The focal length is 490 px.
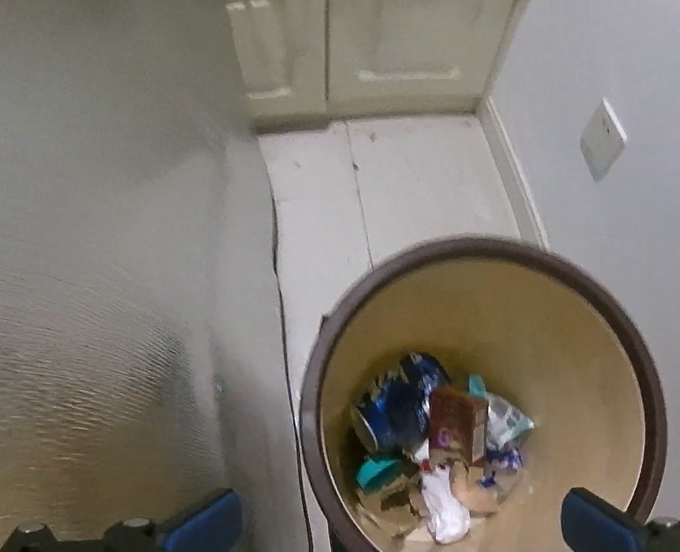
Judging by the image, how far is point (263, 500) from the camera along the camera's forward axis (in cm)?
48.0

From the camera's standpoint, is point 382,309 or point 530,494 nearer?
point 382,309

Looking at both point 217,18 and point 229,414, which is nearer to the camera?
point 229,414

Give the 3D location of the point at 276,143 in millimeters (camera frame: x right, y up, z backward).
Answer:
(-140, 291, -1023)

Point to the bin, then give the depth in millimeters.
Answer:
[656, 405], 271 millimeters

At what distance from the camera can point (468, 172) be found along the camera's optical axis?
99.3 centimetres

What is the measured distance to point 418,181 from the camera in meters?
0.979

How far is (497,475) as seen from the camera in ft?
1.439

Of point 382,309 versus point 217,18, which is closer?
point 382,309

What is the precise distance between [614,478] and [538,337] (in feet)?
0.440

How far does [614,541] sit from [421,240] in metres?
0.847

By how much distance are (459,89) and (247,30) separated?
1.546ft

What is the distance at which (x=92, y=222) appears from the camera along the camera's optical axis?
0.773ft

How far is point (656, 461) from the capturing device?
25.3 centimetres

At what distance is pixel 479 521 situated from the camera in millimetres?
451

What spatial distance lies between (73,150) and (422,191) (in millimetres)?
812

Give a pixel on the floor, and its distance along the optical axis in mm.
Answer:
(403, 178), 982 mm

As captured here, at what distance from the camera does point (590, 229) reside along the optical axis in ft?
2.259

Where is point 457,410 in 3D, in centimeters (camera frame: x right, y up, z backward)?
(10.9, -12.3, -42.7)
